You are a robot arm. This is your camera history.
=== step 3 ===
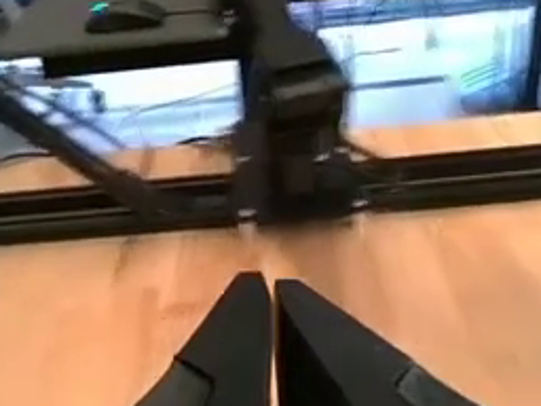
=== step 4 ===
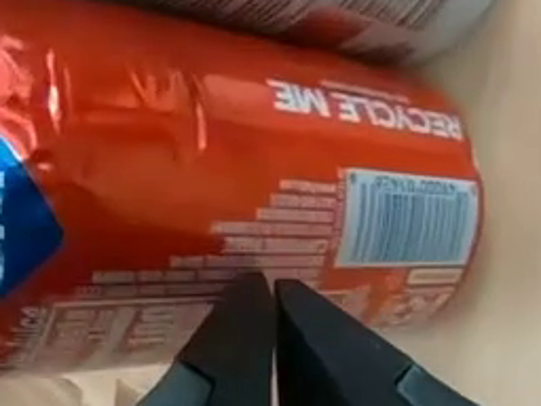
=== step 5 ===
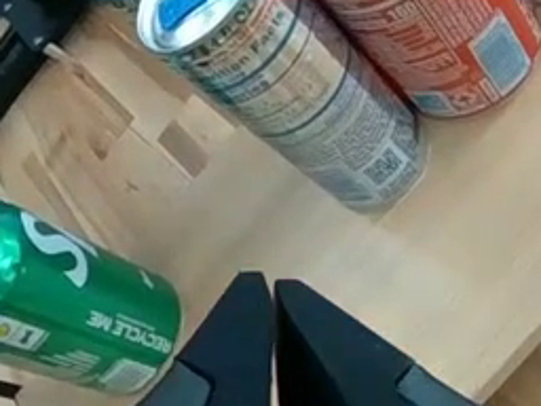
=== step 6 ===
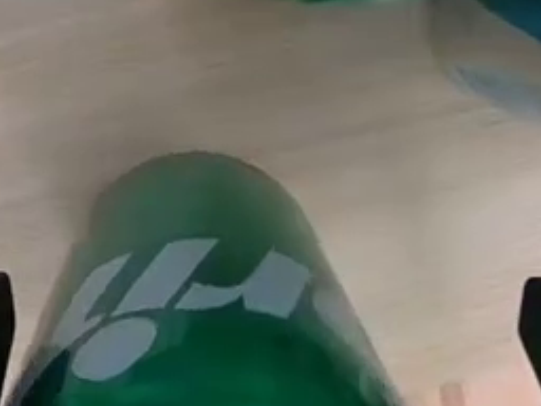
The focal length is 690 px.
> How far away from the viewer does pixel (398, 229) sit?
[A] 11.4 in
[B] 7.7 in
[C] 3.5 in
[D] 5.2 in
B
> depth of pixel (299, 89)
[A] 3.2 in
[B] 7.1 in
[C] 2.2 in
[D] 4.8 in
B
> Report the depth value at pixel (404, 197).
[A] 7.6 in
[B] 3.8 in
A
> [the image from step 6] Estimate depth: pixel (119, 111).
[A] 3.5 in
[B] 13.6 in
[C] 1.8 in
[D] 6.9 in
D
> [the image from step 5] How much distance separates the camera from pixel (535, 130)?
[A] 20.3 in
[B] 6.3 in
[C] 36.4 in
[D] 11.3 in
D
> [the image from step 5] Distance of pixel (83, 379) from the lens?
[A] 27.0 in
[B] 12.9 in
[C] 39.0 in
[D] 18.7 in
B
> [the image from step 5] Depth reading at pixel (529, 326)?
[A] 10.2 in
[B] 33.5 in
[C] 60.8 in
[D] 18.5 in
A
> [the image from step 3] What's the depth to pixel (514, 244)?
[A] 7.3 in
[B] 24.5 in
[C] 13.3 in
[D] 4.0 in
B
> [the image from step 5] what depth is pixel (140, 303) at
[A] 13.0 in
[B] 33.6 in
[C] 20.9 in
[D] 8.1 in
A
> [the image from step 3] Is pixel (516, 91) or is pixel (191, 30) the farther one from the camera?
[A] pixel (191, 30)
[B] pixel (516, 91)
B
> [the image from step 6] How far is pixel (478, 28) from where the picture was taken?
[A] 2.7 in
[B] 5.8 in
B
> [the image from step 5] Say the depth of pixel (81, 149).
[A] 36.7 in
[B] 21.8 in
B
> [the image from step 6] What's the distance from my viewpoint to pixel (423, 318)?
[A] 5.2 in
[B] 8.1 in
B
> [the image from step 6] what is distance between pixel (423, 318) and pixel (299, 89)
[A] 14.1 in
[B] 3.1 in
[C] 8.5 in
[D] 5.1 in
B
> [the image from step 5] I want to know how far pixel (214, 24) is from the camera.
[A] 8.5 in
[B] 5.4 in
A
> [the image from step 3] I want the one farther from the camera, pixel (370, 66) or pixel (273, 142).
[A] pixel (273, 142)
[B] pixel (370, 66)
B
